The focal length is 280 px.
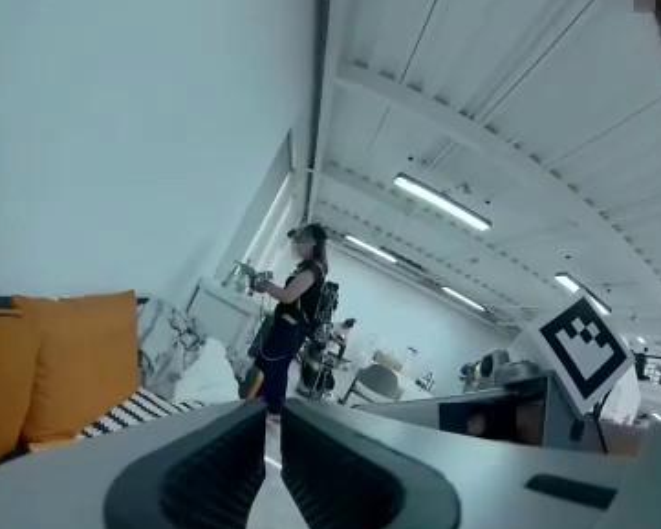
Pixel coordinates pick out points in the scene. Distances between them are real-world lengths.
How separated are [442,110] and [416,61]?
443mm

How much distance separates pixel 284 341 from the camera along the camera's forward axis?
6.030 feet

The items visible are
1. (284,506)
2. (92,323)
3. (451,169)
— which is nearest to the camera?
(92,323)

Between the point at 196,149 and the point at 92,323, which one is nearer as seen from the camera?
the point at 92,323

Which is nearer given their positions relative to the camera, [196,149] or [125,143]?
[125,143]

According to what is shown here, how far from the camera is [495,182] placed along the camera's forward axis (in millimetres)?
2602

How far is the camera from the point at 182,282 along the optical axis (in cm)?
141.5

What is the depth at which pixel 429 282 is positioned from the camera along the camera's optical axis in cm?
530.6

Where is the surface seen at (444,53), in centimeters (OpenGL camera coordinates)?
(82.4, 139.3, -160.3)

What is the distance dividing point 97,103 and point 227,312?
4.771 ft

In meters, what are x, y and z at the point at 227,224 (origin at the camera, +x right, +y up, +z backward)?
(-0.679, 0.274, -1.749)

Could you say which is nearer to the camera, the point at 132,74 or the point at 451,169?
the point at 132,74

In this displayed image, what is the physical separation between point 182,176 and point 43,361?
0.806 meters

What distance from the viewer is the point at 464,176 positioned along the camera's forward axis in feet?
9.064

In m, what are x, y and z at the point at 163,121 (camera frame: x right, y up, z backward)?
(-0.496, 0.451, -0.694)

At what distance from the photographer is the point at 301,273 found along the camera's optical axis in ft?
6.199

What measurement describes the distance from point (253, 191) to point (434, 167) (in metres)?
1.947

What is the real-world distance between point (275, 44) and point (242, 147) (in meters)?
0.572

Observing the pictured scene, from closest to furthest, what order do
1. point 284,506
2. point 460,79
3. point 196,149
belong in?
point 196,149 → point 284,506 → point 460,79

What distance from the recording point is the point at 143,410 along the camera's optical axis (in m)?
0.731

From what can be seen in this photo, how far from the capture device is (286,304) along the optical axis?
1862mm

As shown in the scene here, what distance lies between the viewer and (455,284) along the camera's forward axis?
516.4cm

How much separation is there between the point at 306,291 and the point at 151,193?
4.124ft
